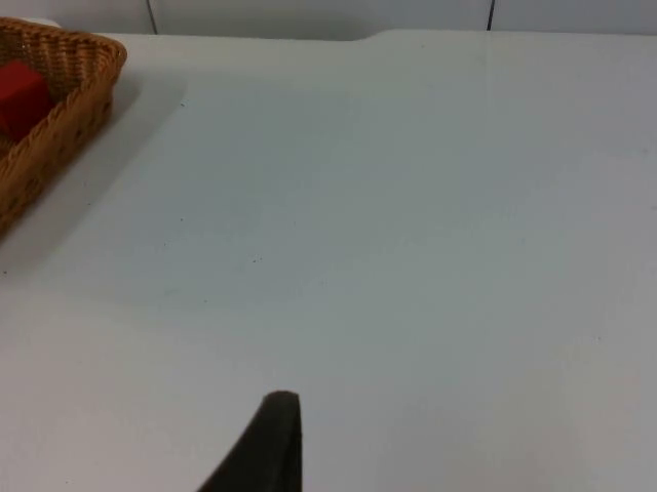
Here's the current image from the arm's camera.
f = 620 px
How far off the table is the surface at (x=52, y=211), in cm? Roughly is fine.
0 cm.
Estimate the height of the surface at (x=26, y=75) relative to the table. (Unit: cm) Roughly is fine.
6 cm.
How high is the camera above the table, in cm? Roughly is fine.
39 cm.
